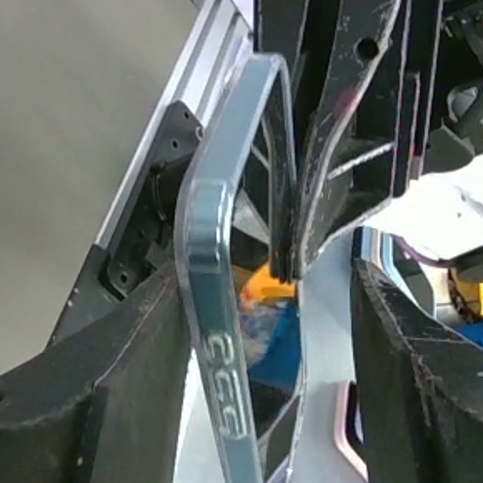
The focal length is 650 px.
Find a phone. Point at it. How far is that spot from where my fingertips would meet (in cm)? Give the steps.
Where the fingertips would meet: at (269, 278), depth ≈ 14.9 cm
Phone: at (347, 425), depth ≈ 64.3 cm
Forward = object depth − fingertip depth = 64.3 − 14.9 = 49.4 cm
Right of the fingertips ≈ 8.0 cm
Down from the fingertips ≈ 21.0 cm
Total distance = √(forward² + right² + down²) = √(49.4² + 8.0² + 21.0²) = 54.3 cm
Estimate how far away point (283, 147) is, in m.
0.200
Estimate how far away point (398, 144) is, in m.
0.251
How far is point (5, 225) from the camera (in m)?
0.377
